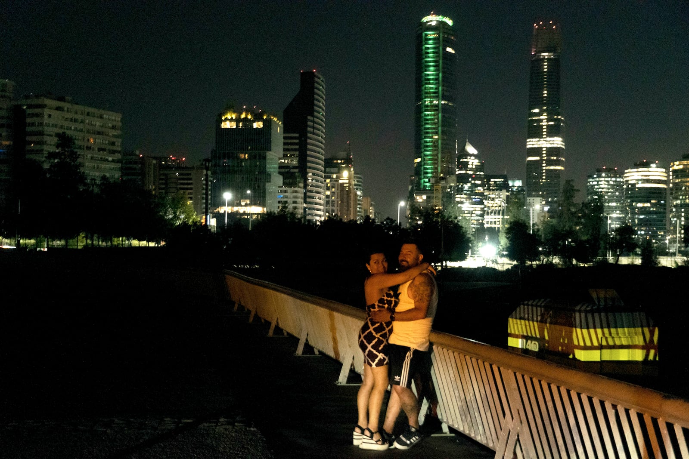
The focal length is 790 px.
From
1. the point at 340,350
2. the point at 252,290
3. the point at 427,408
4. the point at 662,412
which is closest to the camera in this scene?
the point at 662,412

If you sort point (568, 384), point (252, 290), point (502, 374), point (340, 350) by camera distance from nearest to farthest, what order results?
point (568, 384)
point (502, 374)
point (340, 350)
point (252, 290)

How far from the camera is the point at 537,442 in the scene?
6.20 m

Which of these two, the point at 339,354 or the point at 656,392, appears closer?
the point at 656,392

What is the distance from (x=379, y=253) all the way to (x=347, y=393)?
351 cm

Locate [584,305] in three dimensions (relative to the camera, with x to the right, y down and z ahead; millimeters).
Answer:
(2971, 940, 9742)

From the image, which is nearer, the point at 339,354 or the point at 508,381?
the point at 508,381

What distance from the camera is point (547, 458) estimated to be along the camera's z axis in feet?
19.9

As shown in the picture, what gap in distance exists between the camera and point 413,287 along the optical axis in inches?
275

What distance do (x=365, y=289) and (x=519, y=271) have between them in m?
63.5

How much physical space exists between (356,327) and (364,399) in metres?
3.45

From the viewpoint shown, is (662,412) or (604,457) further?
(604,457)

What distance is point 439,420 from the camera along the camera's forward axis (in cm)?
815

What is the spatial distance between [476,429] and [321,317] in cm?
595

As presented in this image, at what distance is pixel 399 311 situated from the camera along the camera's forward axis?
281 inches

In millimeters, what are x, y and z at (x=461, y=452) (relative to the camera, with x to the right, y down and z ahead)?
(1084, 2069, 7289)

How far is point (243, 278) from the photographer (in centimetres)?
2322

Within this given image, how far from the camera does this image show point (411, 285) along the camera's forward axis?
23.0ft

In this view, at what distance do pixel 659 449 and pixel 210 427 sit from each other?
188 inches

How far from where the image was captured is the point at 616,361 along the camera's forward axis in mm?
9875

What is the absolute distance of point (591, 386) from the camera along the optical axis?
5277 mm

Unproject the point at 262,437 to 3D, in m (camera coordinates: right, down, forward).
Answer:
(-0.81, 2.06, 7.75)

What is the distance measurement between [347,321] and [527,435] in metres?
5.07
